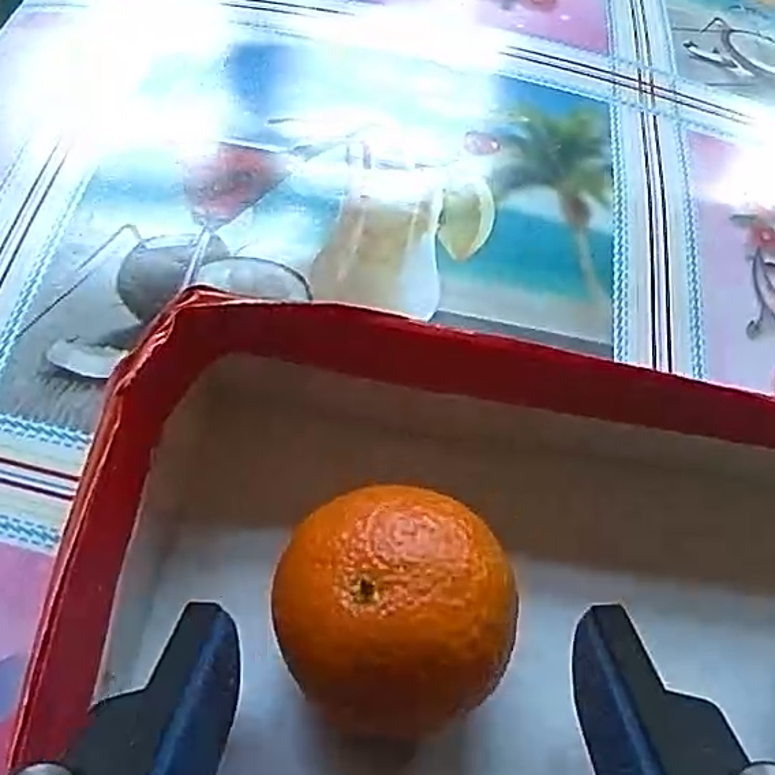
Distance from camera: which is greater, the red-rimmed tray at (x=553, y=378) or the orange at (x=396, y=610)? the red-rimmed tray
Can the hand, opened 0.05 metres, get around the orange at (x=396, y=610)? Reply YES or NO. YES
